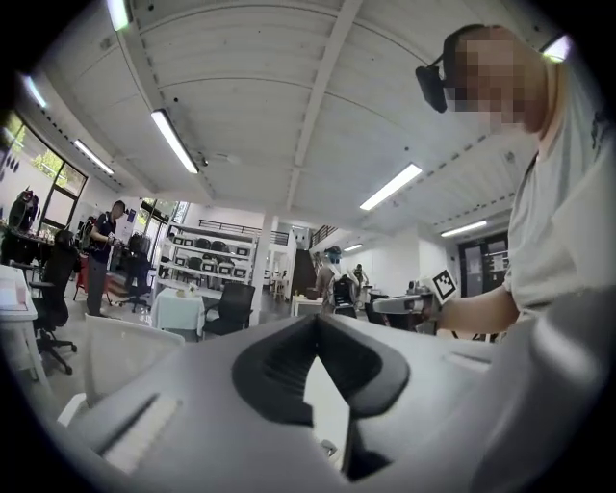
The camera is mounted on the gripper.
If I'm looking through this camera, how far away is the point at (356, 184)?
98 inches
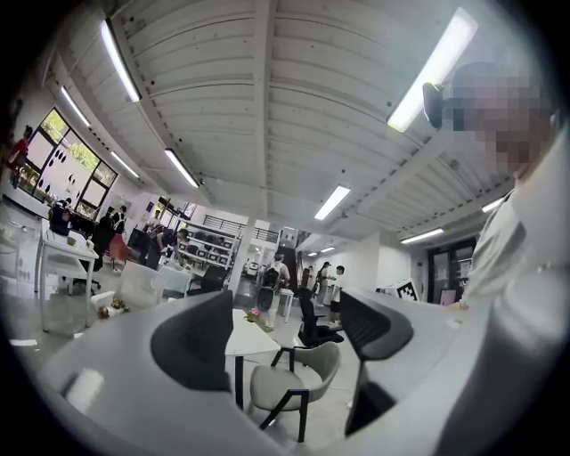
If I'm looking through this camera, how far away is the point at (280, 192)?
118 inches
